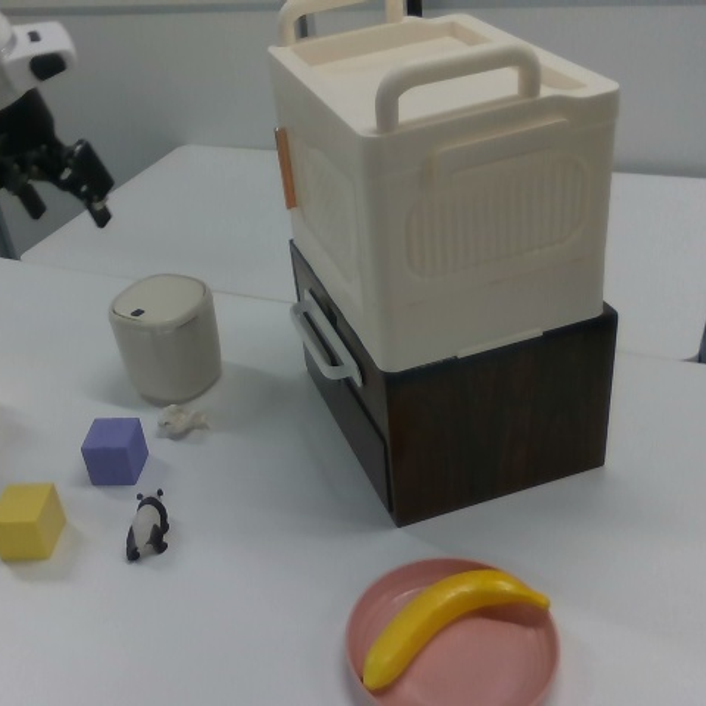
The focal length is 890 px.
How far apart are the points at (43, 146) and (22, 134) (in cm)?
2.8
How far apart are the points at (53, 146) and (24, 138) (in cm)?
3.4
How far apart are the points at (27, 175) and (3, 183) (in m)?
0.052
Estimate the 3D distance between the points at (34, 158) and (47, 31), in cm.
12.6
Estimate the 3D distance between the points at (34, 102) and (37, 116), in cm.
1.4
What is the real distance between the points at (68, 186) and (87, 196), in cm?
2.2
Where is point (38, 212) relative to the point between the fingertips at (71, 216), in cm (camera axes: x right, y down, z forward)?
-4.0, -0.7, 1.5
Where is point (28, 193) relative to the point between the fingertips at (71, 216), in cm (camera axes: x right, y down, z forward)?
-4.6, -2.5, -0.4
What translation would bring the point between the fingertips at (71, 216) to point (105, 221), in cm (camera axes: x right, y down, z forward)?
4.4, 1.0, -3.3
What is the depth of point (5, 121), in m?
0.848
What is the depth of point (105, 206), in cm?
94.9
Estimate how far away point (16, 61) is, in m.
0.816
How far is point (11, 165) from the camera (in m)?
0.918
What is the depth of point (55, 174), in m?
0.912
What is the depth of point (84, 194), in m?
0.922
